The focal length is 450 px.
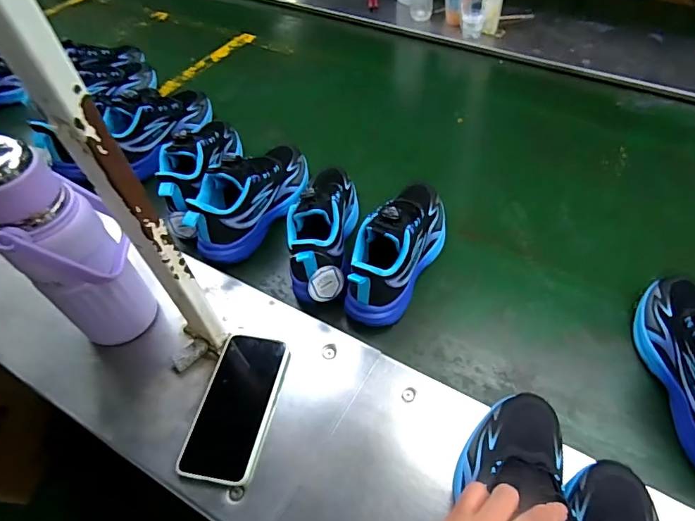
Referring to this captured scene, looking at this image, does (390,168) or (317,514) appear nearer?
(317,514)

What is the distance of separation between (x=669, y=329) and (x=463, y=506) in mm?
356

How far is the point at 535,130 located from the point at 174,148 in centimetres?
66.1

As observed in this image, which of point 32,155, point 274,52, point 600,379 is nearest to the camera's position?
point 32,155

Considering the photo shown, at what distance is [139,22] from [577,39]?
1.089 meters

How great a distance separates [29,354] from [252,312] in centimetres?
26.8

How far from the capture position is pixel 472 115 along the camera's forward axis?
1.149 meters

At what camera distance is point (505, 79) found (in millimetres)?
1009

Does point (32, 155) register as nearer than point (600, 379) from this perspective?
Yes

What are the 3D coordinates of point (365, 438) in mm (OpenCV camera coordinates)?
(20, 192, 476)

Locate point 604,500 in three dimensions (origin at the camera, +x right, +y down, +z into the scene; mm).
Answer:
(225, 210, 370)

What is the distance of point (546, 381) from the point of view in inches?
20.44

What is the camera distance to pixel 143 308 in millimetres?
581

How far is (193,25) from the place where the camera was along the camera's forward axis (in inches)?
47.30

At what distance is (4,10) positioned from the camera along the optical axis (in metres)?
0.259

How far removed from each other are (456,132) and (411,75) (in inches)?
7.66

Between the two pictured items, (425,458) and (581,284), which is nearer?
(425,458)

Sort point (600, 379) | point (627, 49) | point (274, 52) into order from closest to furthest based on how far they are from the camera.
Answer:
point (600, 379) → point (627, 49) → point (274, 52)

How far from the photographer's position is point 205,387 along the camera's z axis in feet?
1.754

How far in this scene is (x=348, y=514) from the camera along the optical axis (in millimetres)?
435

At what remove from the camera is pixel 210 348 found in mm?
564

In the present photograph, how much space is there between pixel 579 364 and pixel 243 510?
0.417 m

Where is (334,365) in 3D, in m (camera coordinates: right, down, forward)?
(-0.015, 0.126, 0.536)
